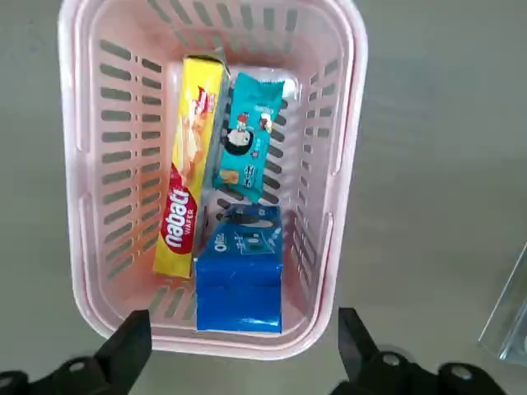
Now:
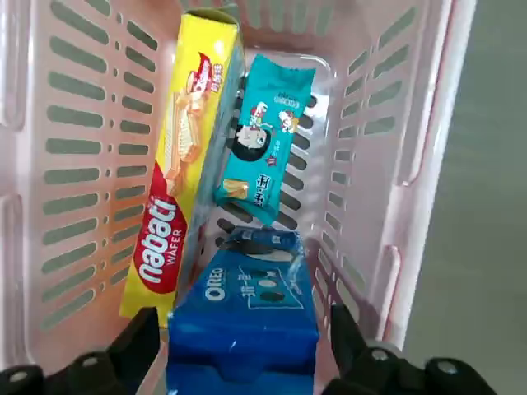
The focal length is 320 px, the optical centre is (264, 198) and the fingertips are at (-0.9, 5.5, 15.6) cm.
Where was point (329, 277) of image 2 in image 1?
[300, 237]
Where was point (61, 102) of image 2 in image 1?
[108, 129]
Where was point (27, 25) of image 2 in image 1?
[88, 86]
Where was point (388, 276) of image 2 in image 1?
[326, 231]
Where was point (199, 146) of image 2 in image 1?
[202, 151]
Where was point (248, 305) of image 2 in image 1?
[241, 253]
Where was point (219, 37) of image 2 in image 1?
[211, 74]
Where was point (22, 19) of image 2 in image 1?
[86, 83]
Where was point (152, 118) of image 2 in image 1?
[161, 125]
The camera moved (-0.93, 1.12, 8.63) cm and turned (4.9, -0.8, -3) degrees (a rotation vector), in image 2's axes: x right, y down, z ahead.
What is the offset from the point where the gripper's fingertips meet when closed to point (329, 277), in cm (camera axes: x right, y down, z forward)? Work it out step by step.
In image 1: (300, 237)
Lens distortion: small
Corrected for the turn = (300, 237) rotated by (-4.9, 0.8, 3) degrees = (302, 267)
Parallax in x = 302 - 329 = -27 px
Pixels from centre = 302 - 264 = 38 px
Depth = (focal length * move right - pixels from centre * move ahead) / parallax = (320 * (-0.93) - 38 * 8.63) / (-27) = (-297.6 - 327.94) / (-27) = -625.54 / (-27) = 23.2 cm
Right of the camera = (x - centre x) * depth / focal length = (329 - 264) * 23.2 / 320 = 4.7 cm
Down from the camera = (y - centre y) * depth / focal length = (277 - 198) * 23.2 / 320 = 5.7 cm
Offset = (right, down, depth) - fingertips = (4.7, 5.7, 23.2) - (-0.9, 5.5, 15.6) = (5.6, 0.2, 7.6) cm
Between the fingers? no
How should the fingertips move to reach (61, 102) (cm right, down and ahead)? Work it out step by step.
In image 1: (108, 129)
Lens distortion: small
Corrected for the turn = (108, 129) rotated by (-4.9, 0.8, 3) degrees = (119, 150)
Parallax in x = 119 - 61 = 58 px
Pixels from centre = 119 - 264 = -145 px
Depth = (focal length * move right - pixels from centre * move ahead) / parallax = (320 * (-0.93) - (-145) * 8.63) / 58 = (-297.6 - (-1251.35)) / 58 = 953.75 / 58 = 16.4 cm
Right of the camera = (x - centre x) * depth / focal length = (61 - 264) * 16.4 / 320 = -10.4 cm
Down from the camera = (y - centre y) * depth / focal length = (102 - 198) * 16.4 / 320 = -4.9 cm
Offset = (right, down, depth) - fingertips = (-10.4, -4.9, 16.4) - (-0.9, 5.5, 15.6) = (-9.5, -10.4, 0.8) cm
Between the fingers? no
